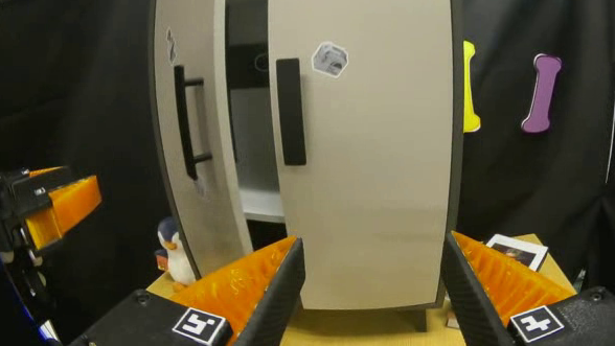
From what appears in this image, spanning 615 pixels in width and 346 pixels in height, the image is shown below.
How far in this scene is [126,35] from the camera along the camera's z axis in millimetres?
700

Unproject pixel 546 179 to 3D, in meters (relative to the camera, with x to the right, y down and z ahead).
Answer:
(0.845, 0.058, 0.898)

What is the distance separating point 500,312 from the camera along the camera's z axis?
0.080 m

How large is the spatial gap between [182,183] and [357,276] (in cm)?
31.9

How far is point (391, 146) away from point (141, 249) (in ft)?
2.957

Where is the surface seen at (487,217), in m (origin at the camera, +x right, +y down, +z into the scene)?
(0.636, 0.206, 1.002)

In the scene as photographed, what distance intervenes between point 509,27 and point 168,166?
1034mm

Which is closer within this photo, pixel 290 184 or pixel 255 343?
pixel 255 343

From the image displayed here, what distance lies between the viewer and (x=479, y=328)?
8.3 cm

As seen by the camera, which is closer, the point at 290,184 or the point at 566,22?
the point at 290,184

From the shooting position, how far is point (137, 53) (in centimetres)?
73.9

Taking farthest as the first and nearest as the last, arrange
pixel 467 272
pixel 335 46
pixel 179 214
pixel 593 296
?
pixel 179 214
pixel 335 46
pixel 467 272
pixel 593 296

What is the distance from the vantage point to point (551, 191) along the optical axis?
90.6 centimetres

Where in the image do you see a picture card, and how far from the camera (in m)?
(518, 251), 0.572 m

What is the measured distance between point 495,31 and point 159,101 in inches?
37.52

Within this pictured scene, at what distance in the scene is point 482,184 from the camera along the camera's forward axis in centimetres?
96.3

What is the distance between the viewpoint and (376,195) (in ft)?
1.373

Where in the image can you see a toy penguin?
(174, 251)

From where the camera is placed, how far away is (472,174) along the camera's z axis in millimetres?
958
